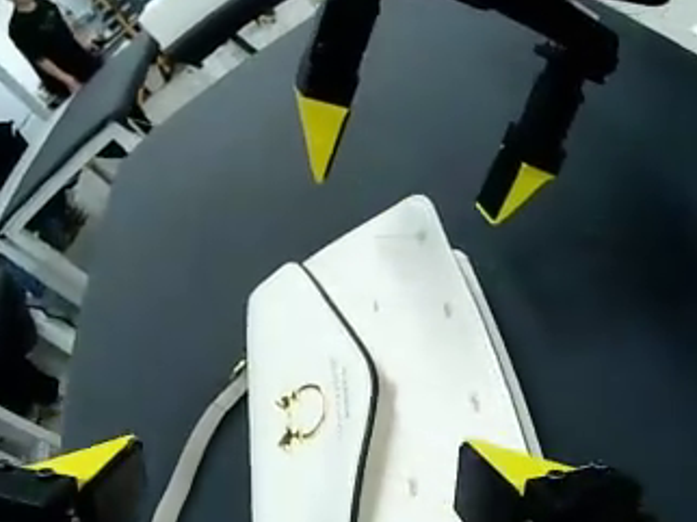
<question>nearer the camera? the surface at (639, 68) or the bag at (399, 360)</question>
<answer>the bag at (399, 360)</answer>
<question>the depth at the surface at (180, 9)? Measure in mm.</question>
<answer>1390 mm</answer>
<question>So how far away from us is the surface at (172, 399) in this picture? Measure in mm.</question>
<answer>342 mm</answer>
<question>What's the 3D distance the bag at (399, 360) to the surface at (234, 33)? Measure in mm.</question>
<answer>1531 mm</answer>
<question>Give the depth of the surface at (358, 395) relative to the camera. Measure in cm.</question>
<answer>19.8 cm</answer>
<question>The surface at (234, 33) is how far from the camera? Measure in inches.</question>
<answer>55.9 in</answer>
